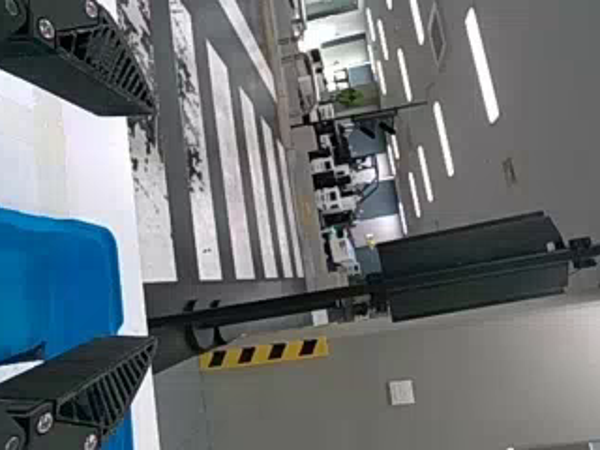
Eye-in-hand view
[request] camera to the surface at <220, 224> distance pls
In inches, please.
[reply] 130.1 in
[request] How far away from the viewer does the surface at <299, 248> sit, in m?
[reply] 6.778 m
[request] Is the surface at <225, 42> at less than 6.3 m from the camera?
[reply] yes
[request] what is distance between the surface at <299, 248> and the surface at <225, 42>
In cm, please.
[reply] 344.9 cm
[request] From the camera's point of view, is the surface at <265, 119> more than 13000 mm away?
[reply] no
